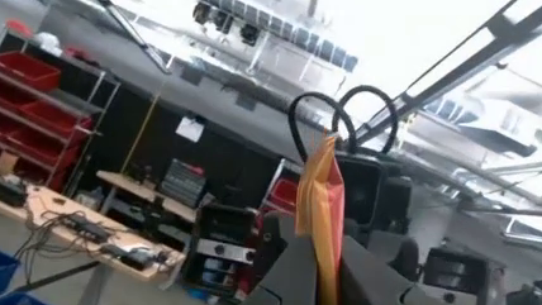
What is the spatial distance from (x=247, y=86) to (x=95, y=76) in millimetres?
1745

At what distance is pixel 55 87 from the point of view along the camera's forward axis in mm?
4750

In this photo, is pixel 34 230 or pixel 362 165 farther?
pixel 34 230

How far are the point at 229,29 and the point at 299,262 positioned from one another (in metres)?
4.789

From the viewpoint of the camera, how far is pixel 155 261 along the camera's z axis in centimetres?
200.8

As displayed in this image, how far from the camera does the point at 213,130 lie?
4912 millimetres

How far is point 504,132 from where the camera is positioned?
385.1 centimetres

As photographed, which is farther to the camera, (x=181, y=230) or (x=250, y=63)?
(x=250, y=63)

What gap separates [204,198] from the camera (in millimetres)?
4715

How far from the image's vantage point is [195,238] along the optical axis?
0.861ft

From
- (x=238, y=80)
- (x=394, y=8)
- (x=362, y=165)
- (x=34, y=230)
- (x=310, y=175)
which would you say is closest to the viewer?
(x=310, y=175)

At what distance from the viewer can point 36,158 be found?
14.546ft

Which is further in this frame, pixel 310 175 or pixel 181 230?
pixel 181 230

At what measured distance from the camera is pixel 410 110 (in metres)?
3.263

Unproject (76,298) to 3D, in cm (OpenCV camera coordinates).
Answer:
(-146.3, 109.8, 305.0)

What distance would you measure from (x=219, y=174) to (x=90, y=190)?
1434 millimetres

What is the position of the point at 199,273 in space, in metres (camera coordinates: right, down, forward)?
(-0.046, 0.078, 0.261)

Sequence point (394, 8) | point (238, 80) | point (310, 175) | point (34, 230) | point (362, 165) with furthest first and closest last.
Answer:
point (238, 80), point (394, 8), point (34, 230), point (362, 165), point (310, 175)

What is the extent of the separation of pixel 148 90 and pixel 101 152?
90.3cm

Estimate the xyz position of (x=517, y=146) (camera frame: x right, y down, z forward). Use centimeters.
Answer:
(243.7, -6.4, 395.5)

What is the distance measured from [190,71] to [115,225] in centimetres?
305.8

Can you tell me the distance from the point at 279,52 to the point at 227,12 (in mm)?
689

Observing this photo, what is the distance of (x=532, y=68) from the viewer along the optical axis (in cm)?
337.6
